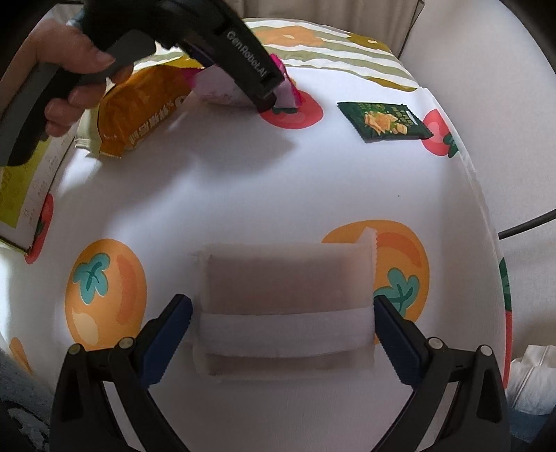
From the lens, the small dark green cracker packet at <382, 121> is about six inches away.
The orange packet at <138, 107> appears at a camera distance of five inches.
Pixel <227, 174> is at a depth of six inches.
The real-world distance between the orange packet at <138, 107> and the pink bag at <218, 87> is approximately three inches.
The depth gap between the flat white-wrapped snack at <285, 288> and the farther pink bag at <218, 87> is one inch.
